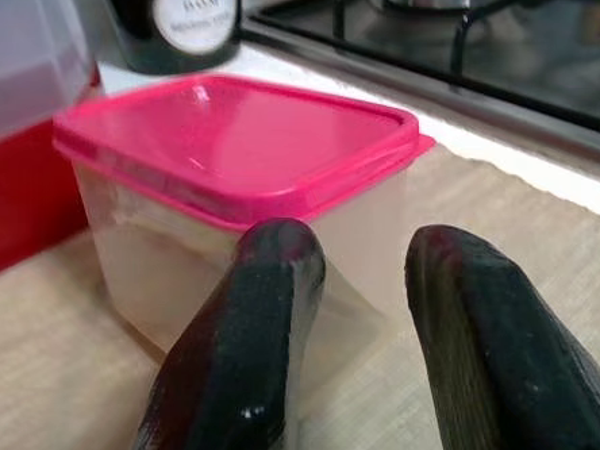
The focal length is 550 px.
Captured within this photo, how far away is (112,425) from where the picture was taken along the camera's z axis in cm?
16.6

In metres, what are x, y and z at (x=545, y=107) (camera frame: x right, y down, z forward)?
(0.124, -0.059, 0.273)

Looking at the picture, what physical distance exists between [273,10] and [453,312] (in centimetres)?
41.1

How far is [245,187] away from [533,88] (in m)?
0.232

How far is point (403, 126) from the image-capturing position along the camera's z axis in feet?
0.506

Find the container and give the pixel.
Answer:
[237,143]

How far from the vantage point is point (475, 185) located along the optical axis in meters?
0.245

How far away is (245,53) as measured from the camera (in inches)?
15.71

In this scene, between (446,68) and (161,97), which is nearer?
(161,97)

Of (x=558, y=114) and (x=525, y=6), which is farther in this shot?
(x=525, y=6)

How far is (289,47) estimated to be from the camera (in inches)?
15.18

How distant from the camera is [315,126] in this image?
0.553 ft

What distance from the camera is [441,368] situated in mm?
81

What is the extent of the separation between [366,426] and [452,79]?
0.219 metres

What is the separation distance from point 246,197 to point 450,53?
26.7cm

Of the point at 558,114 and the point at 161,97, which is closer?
the point at 161,97

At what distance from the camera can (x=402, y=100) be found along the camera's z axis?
32.1cm

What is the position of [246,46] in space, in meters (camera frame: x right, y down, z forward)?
(-0.040, -0.133, 0.407)
